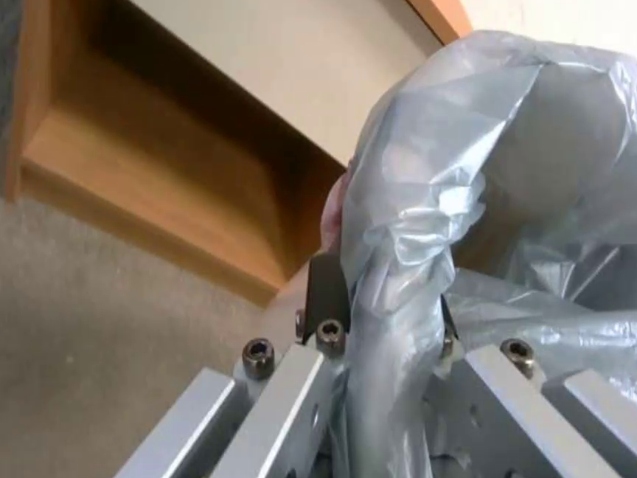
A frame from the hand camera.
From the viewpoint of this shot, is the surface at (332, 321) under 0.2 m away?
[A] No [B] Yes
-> [B]
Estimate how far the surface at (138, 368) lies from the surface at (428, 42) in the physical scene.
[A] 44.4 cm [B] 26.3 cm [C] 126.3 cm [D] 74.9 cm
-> [A]
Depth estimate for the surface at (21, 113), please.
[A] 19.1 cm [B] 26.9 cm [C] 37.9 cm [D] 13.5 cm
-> [C]
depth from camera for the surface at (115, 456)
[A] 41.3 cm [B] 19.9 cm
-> [A]
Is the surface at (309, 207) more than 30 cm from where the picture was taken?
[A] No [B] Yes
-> [B]
